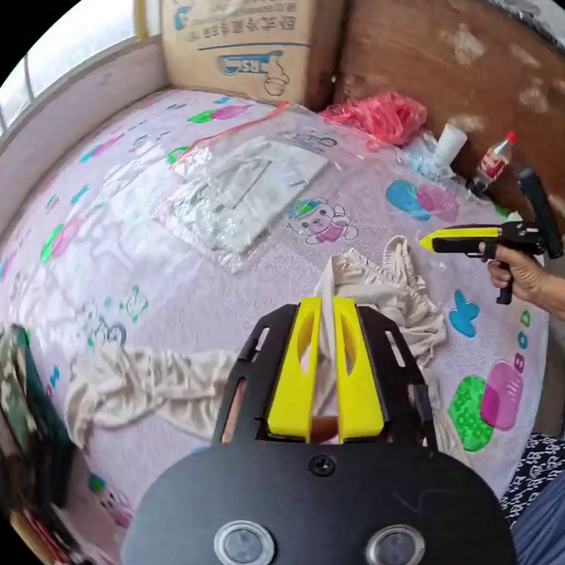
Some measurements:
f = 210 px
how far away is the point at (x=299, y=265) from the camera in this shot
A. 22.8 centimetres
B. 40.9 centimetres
B
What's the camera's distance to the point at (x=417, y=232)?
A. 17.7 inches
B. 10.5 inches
A
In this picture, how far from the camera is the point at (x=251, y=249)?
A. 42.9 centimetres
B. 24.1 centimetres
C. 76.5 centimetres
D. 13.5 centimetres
A
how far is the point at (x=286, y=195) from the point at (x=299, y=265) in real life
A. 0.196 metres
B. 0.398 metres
A
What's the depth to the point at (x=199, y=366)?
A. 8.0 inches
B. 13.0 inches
B
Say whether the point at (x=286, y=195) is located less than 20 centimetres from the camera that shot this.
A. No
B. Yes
A
